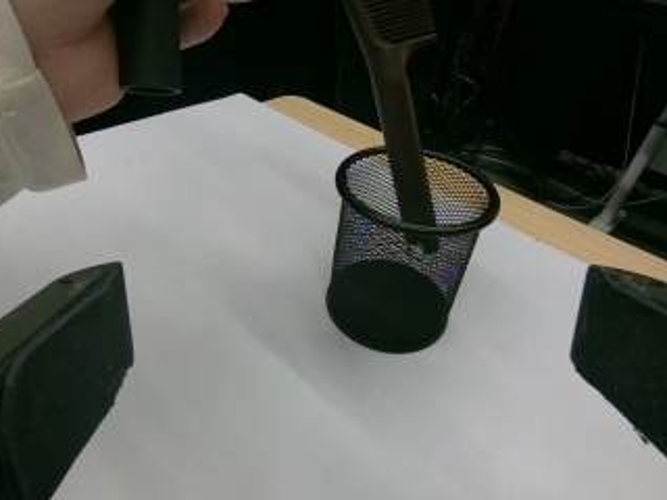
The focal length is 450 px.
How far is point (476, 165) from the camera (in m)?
1.807
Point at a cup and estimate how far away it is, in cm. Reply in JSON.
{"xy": [401, 261], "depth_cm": 23.5}
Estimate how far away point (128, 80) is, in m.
0.169
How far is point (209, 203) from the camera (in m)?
0.393
